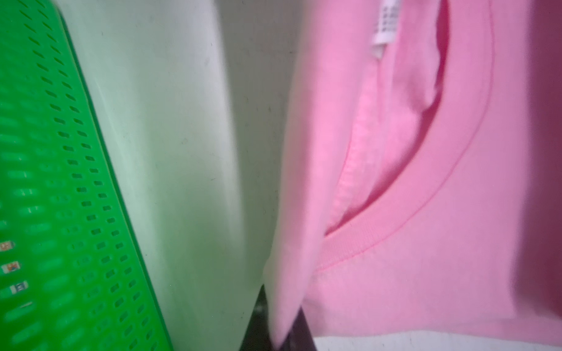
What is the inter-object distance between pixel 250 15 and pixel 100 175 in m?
0.124

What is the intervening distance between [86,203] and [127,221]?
2.7 cm

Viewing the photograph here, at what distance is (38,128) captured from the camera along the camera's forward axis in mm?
99

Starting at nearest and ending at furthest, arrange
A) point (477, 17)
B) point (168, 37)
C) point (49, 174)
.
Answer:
point (477, 17), point (49, 174), point (168, 37)

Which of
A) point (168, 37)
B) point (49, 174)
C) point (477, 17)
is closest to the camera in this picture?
point (477, 17)

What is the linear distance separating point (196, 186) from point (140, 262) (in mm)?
60

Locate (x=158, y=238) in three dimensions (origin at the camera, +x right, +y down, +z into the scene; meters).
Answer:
(-0.082, 0.040, 0.137)

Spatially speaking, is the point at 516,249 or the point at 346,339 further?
the point at 346,339

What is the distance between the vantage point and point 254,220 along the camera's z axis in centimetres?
12.4

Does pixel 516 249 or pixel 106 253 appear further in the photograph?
pixel 106 253

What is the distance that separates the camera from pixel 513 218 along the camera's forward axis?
83 millimetres

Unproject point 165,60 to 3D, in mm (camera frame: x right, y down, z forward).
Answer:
(-73, -68, 129)

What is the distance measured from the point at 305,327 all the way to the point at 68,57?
0.196 metres

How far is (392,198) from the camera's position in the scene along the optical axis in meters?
0.087

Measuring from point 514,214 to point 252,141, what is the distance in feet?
0.398

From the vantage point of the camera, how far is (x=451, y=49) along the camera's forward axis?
0.257 ft

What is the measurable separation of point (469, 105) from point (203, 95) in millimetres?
130

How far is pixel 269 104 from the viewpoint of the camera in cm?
11.6

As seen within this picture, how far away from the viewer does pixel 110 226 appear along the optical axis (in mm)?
120

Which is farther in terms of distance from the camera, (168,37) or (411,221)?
(168,37)

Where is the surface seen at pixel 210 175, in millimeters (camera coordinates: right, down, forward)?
(-43, 0, 127)

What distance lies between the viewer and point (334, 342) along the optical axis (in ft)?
0.361

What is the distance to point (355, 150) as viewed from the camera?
3.42 inches
